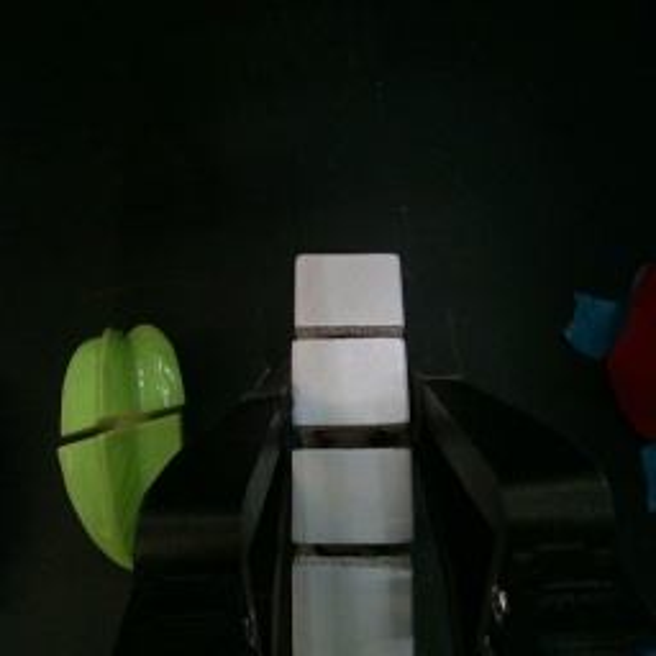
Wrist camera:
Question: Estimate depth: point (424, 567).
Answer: About 0.163 m.

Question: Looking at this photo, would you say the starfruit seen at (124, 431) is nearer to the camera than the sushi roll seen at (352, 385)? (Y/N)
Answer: N.

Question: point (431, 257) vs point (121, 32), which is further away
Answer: Point (121, 32).

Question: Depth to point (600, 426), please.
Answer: About 0.172 m.

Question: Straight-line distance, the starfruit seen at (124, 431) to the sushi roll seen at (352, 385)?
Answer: About 0.092 m.

